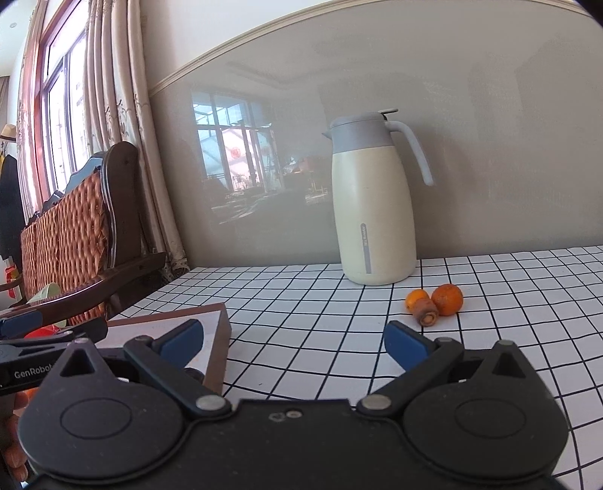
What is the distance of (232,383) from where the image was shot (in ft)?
0.92

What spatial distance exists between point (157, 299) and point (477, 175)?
70.3 centimetres

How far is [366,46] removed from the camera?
0.43m

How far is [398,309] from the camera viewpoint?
361 mm

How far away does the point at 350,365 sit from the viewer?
27.9 centimetres

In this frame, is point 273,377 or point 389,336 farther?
point 273,377

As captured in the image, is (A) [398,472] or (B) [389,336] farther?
(B) [389,336]

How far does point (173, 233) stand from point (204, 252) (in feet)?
0.35

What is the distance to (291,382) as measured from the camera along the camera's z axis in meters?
0.27

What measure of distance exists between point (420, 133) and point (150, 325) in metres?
0.57

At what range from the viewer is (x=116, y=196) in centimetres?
63.0

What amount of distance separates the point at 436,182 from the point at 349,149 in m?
0.20

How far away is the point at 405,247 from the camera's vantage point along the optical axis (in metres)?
0.43

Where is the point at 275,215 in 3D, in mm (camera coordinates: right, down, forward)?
(-45, -91, 637)

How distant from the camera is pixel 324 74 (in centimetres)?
48.8

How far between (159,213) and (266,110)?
0.41 metres

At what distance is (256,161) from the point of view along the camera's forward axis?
0.61 meters

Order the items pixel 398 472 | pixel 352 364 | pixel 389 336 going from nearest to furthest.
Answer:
1. pixel 398 472
2. pixel 389 336
3. pixel 352 364

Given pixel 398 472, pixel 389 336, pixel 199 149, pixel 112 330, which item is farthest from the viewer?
pixel 199 149

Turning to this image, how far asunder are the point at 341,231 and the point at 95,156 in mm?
819

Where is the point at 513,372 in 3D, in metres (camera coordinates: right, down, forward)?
(0.069, 0.037, 0.063)

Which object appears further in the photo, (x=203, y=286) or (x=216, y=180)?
(x=216, y=180)

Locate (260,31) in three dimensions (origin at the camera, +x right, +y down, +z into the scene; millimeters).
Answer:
(-80, -520, 497)
